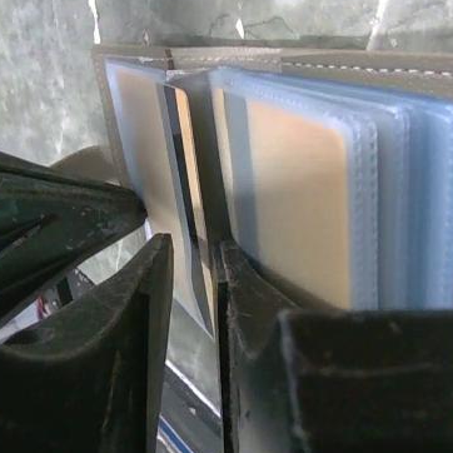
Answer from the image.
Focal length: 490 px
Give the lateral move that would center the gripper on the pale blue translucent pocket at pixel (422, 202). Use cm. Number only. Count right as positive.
3.8
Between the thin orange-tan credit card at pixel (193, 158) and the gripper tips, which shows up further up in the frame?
the thin orange-tan credit card at pixel (193, 158)
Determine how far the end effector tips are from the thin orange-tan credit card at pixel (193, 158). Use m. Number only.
0.028
